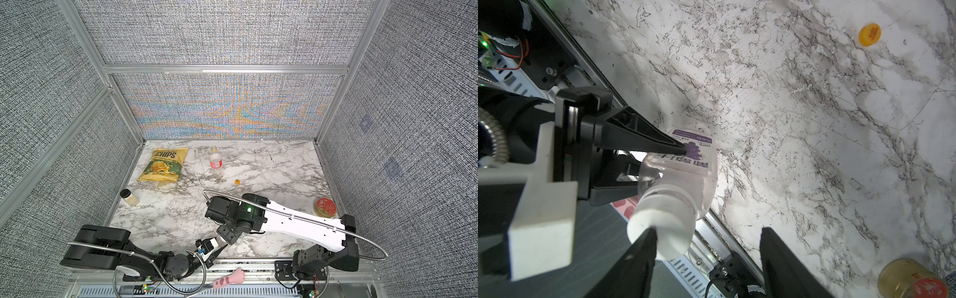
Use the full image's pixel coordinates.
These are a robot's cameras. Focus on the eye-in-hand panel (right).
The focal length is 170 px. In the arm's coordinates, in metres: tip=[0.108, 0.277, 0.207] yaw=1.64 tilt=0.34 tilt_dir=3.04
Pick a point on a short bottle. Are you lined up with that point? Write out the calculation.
Short bottle: pixel (682, 170)
Where the gripper would land: (709, 203)
Error right in the picture ~ -0.024 m
Error up in the picture ~ 0.022 m
Picture right, in the arm's axes = (cos(yaw), sin(yaw)) = (cos(1.64), sin(1.64)) = (-0.069, 0.998)
Picture up, in the arm's axes = (-sin(yaw), cos(yaw)) = (-0.998, -0.069)
Move = error right * picture right + error up * picture up = -0.024 * (-0.069, 0.998) + 0.022 * (-0.998, -0.069) = (-0.020, -0.025) m
Goal = tip + move = (0.108, 0.277) + (-0.020, -0.025) = (0.088, 0.252) m
Distance to move = sqrt((-0.020)**2 + (-0.025)**2) = 0.032 m
Lined up (within 0.02 m)? 0.032 >= 0.02, so no
